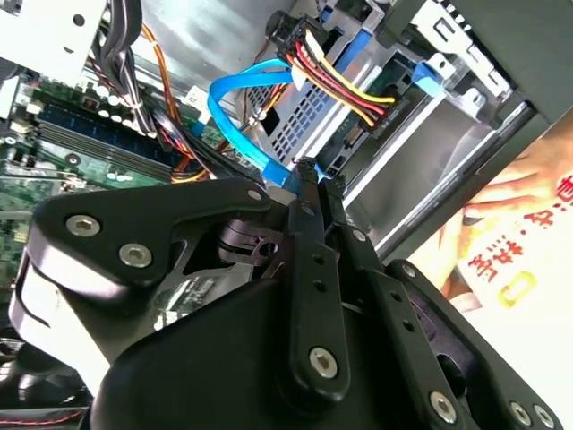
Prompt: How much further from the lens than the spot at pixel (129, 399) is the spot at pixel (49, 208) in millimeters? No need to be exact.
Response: 21

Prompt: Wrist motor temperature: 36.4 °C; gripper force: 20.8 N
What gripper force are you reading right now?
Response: 20.8 N

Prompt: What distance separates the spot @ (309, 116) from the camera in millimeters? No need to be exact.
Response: 214

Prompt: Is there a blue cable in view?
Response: Yes, a bright blue cable is in view near the tips of your gripper.

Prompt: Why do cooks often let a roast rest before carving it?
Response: Resting lets the juices settle back through the meat, so less runs out when it's cut.

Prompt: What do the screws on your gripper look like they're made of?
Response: Silver-coloured metal

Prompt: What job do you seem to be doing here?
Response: I seem to be handling a cable inside an open computer case.

